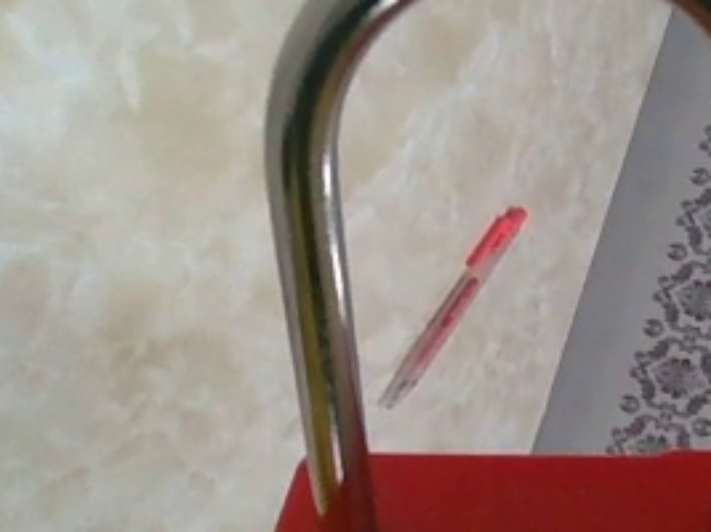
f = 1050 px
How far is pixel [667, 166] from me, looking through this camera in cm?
Approximately 76.5 cm.

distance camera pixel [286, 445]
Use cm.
Approximately 44.2 cm.

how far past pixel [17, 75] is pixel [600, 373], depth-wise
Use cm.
Approximately 47.8 cm.

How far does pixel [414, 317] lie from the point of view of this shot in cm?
Approximately 51.1 cm.

